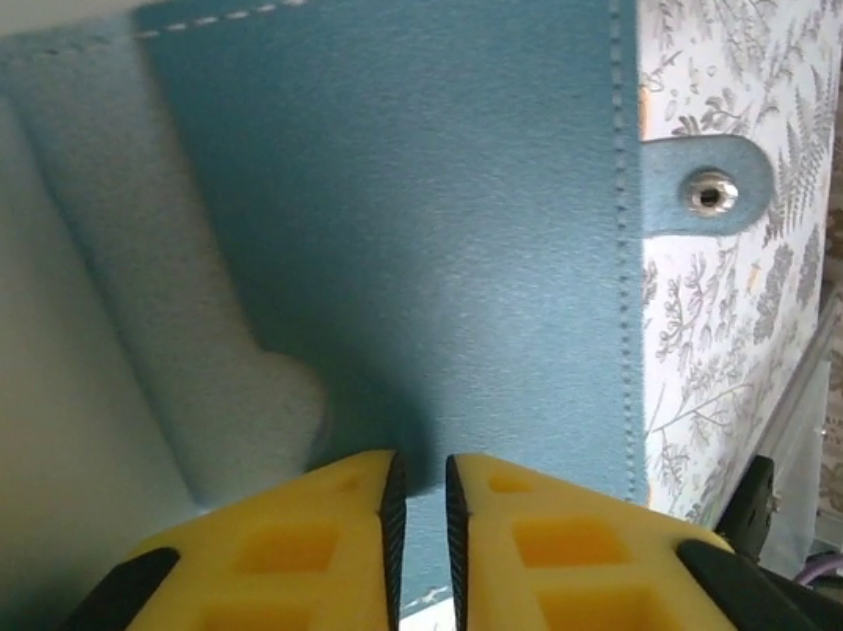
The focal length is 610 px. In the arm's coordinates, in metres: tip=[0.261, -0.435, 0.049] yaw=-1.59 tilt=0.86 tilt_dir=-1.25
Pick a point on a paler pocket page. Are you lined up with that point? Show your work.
Paler pocket page: at (113, 270)
Where the gripper would land, going straight down: (409, 469)
Error right in the image ≈ -0.032 m
Error up in the image ≈ 0.034 m
Image right, in the arm's axes = (cos(yaw), sin(yaw)) = (cos(-1.59), sin(-1.59)) = (-0.019, -1.000)
Image up, in the arm's axes = (-sin(yaw), cos(yaw)) = (1.000, -0.019)
Move = error right × image right + error up × image up = -0.032 × (-0.019, -1.000) + 0.034 × (1.000, -0.019) = (0.035, 0.031) m
New position = tip + move = (0.261, -0.435) + (0.035, 0.031) = (0.296, -0.404) m
Distance to move = √(0.035² + 0.031²) = 0.047 m
Lined up (within 0.02 m)? 0.047 ≥ 0.02, so no
